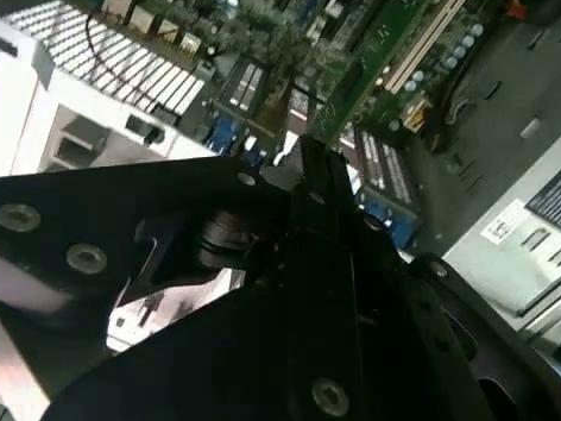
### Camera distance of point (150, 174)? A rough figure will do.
10 cm

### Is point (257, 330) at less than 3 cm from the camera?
no

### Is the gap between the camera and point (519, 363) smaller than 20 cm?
yes

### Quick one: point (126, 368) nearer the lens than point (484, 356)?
yes

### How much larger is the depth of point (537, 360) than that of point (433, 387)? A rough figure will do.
3 cm

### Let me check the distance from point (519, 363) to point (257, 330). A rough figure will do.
6 cm

